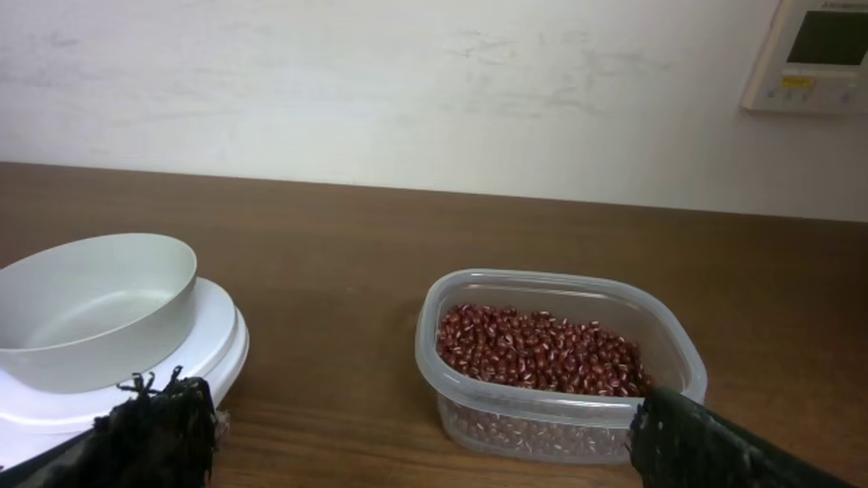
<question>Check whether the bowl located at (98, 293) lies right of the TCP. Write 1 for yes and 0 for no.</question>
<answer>0</answer>
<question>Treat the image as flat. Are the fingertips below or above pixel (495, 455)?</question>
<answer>above</answer>
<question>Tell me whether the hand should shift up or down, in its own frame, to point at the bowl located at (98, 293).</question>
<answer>down</answer>
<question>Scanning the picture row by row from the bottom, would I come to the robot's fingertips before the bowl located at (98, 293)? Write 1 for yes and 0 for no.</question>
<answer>1</answer>
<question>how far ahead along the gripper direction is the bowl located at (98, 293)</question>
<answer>roughly 19.8 cm</answer>
